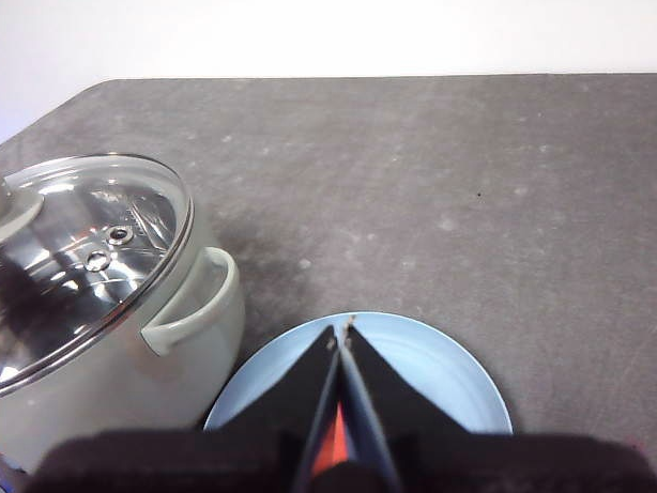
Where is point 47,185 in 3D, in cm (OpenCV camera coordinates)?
(-22.9, -5.0, 40.2)

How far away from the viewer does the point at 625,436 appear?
0.976 feet

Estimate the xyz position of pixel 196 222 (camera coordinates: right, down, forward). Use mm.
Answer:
(-89, -16, 328)

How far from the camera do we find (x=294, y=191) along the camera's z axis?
0.56 meters

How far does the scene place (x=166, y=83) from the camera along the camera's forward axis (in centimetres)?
90.7

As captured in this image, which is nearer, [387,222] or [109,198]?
[109,198]

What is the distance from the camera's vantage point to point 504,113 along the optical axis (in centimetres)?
60.3

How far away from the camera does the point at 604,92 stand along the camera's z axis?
1.958ft

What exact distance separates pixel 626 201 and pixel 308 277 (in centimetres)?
30.6

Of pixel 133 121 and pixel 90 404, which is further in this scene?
pixel 133 121

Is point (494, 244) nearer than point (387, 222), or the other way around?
point (494, 244)

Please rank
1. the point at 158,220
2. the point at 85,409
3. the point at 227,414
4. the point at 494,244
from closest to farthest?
the point at 85,409 < the point at 227,414 < the point at 158,220 < the point at 494,244

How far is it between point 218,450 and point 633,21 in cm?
72.3

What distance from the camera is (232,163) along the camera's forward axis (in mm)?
640

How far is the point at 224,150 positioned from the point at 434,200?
0.32m

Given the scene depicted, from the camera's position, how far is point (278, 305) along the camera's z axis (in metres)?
0.43

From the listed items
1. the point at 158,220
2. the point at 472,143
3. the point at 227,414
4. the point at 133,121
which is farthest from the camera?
the point at 133,121

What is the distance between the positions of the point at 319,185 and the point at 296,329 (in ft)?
0.76

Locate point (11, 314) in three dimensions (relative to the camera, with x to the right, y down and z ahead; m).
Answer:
(-0.247, 0.053, 0.383)

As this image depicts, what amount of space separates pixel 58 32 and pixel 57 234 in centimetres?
72.7

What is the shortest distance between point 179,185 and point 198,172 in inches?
11.40

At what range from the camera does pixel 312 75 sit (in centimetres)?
80.8

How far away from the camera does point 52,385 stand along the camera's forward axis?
9.89 inches
